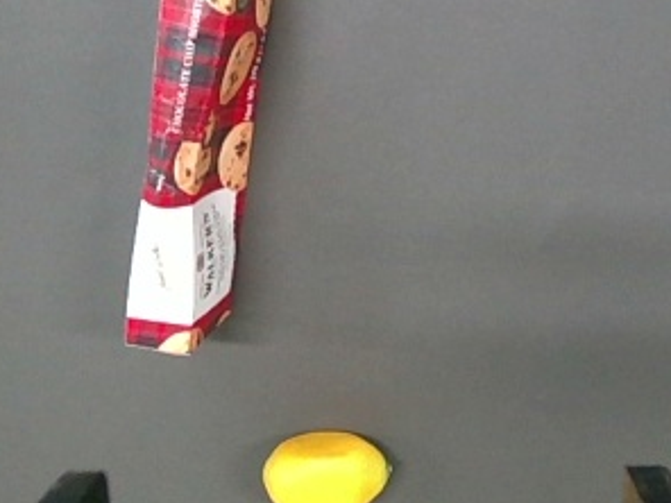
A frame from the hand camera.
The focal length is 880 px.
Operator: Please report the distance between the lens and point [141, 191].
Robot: Roughly 54.8 centimeters.
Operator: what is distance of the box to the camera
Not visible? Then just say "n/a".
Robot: Roughly 50.0 centimeters.
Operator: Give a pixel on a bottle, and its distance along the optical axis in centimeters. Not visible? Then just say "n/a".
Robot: n/a
